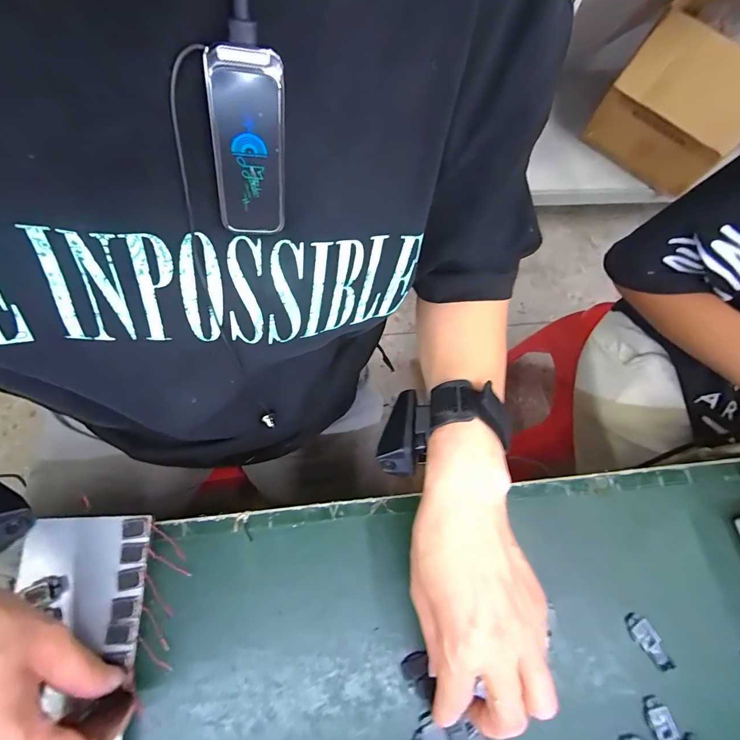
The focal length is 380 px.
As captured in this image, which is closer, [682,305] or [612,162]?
[682,305]

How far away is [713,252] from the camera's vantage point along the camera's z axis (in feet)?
1.319

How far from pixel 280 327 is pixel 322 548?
0.580 ft

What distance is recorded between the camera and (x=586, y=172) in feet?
3.903

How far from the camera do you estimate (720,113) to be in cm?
82.9

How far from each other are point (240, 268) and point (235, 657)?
256 millimetres

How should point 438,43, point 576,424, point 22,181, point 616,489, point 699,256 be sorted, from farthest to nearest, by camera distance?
1. point 576,424
2. point 699,256
3. point 616,489
4. point 438,43
5. point 22,181

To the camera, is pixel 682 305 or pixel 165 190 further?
pixel 682 305

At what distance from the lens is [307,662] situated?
263mm

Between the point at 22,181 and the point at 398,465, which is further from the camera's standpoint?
the point at 398,465

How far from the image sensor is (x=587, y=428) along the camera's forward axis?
2.017ft

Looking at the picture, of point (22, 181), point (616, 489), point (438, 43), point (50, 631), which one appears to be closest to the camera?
point (22, 181)

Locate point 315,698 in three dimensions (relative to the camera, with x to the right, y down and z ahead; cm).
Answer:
(-3.7, 22.3, 25.7)

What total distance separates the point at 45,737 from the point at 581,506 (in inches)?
14.40

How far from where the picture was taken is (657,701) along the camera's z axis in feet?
0.898

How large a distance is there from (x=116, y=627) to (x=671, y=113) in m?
1.316

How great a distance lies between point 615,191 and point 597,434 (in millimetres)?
931

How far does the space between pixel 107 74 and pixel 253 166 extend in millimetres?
52

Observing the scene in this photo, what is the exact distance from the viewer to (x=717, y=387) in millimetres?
492

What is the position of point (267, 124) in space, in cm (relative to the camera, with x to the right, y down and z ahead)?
(-3.9, -9.3, 14.6)

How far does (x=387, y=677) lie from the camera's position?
266mm

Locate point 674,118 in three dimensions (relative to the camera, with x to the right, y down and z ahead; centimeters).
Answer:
(69.1, -57.1, 89.9)

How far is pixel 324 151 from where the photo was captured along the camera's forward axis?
0.163 meters
